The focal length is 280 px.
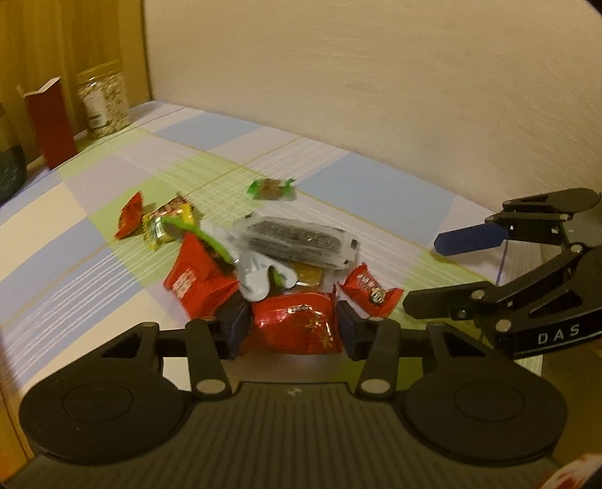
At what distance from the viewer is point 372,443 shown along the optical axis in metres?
0.042

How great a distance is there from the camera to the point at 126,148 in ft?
1.245

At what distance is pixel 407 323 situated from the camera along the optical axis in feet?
0.573

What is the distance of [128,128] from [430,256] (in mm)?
539

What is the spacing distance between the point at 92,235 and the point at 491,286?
12.90 inches

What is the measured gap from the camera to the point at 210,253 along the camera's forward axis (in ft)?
0.617

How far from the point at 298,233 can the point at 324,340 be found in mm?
84

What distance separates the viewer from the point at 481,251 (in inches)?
8.94

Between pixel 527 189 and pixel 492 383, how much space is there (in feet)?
0.984

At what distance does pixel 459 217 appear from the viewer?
0.866ft

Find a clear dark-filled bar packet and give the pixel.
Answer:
(297, 241)

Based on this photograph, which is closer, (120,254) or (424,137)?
(120,254)

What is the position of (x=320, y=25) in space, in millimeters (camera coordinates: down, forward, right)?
(-267, 277, 34)

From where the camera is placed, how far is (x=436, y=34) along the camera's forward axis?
0.684 ft

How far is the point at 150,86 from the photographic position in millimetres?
557

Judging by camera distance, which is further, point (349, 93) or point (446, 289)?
point (349, 93)

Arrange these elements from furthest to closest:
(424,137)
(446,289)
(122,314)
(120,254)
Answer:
(424,137) > (120,254) > (122,314) > (446,289)

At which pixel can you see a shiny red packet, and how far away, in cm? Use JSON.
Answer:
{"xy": [297, 327], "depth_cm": 13.9}

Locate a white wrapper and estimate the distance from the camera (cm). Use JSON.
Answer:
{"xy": [256, 278], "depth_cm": 16.7}

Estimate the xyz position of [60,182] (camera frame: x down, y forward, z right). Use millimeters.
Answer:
(-85, 314, -357)
